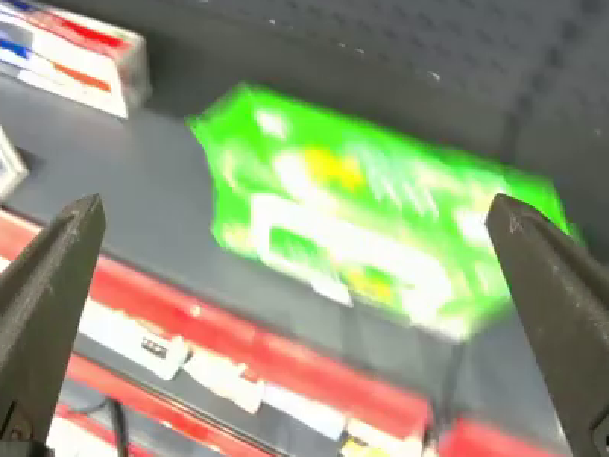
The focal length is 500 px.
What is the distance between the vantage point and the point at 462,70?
1.582 feet

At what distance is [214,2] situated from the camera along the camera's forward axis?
534 mm

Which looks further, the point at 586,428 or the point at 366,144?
the point at 366,144

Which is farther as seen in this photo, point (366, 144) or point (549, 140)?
point (549, 140)

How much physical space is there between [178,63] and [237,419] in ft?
1.624

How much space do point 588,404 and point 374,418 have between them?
0.266m

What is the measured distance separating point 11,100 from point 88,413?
0.813 meters

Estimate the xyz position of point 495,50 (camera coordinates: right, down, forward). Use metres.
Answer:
(0.169, -0.157, 0.459)

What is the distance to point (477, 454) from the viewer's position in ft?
1.080

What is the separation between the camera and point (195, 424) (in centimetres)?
70.8

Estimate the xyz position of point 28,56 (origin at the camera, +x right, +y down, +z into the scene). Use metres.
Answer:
(-0.239, -0.149, 0.412)

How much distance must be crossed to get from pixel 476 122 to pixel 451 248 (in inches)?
9.85

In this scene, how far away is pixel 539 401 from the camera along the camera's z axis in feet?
1.094

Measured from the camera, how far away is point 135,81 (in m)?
0.416

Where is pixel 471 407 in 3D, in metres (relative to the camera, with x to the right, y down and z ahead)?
(0.104, 0.112, 0.324)

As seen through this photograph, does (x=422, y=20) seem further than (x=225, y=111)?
Yes

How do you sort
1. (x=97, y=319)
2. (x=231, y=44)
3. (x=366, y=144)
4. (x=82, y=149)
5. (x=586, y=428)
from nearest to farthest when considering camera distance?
(x=586, y=428)
(x=366, y=144)
(x=82, y=149)
(x=231, y=44)
(x=97, y=319)

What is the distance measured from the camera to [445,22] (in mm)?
457

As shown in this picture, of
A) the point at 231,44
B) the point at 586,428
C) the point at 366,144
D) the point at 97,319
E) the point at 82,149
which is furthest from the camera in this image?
the point at 97,319

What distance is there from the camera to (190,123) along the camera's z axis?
0.433 m

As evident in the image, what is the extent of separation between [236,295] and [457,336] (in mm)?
154

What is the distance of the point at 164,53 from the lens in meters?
0.486

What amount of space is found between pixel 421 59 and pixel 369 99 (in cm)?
6.1
